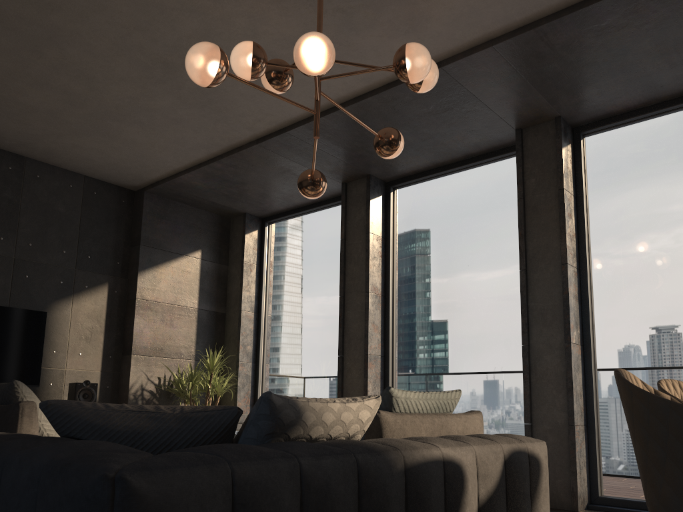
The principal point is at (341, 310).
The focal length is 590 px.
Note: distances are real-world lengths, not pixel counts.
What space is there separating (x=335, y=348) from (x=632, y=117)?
3.46 metres

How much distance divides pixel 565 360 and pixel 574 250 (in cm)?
89

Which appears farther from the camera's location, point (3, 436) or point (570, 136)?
point (570, 136)

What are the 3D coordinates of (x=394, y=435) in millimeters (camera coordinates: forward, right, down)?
(2124, 191, 453)

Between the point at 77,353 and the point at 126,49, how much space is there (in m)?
3.20

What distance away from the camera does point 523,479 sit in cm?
221

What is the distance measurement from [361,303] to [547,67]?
265cm

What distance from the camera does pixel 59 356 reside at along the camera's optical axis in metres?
5.81

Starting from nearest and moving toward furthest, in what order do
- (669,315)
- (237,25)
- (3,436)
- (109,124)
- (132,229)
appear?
(3,436) < (237,25) < (669,315) < (109,124) < (132,229)

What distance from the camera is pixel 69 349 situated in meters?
5.89

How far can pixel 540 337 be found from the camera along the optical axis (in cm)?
454

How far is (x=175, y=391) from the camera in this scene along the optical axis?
256 inches

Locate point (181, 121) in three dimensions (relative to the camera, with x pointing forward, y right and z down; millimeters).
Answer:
(4978, -1350, -1592)

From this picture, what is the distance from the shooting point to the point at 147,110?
4.80 meters

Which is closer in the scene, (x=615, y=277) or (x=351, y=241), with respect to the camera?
(x=615, y=277)

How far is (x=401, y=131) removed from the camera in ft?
16.3

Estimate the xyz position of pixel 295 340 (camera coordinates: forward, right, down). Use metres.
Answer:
(6.69, -0.52, 0.34)

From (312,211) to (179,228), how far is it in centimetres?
154

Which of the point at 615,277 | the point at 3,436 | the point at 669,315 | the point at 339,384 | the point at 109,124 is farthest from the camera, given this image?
the point at 339,384

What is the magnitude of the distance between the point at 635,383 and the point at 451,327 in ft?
11.2

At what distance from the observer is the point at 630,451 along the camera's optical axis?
4261 millimetres

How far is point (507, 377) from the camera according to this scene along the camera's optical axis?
195 inches

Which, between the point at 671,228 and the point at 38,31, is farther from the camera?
the point at 671,228
